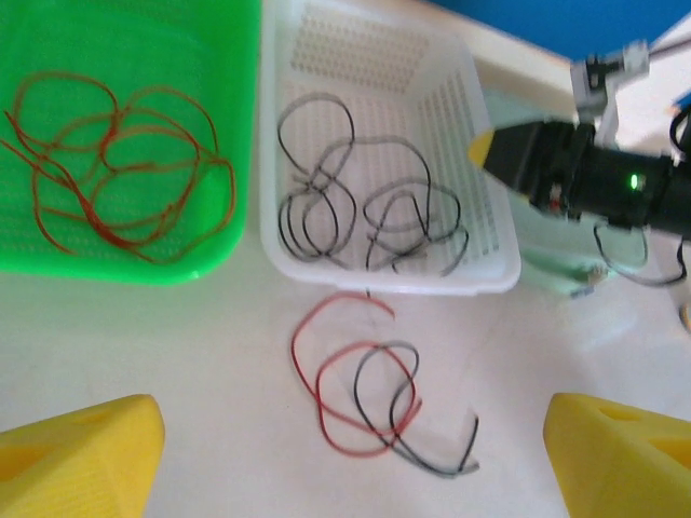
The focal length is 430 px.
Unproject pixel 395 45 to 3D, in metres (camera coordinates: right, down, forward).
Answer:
(0.062, -0.267, 0.531)

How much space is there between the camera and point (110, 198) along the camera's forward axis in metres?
0.404

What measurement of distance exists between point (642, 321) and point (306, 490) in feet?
1.801

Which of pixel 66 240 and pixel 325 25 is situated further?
pixel 325 25

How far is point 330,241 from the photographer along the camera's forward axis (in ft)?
1.547

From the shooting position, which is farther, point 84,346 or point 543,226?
point 543,226

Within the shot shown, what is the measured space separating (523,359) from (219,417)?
35.9cm

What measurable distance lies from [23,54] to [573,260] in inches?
24.95

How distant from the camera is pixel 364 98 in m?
0.573

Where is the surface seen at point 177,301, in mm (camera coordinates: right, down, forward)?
(-158, 41, 397)

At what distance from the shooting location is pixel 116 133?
0.429 meters

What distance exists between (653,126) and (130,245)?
78.9 cm

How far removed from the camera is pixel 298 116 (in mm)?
521

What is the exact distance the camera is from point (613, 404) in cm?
8.4

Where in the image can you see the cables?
(373, 405)

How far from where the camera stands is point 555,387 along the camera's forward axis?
0.520m

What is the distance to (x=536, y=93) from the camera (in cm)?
62.7

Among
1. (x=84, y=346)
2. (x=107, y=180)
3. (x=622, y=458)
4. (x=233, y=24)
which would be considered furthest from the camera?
(x=233, y=24)
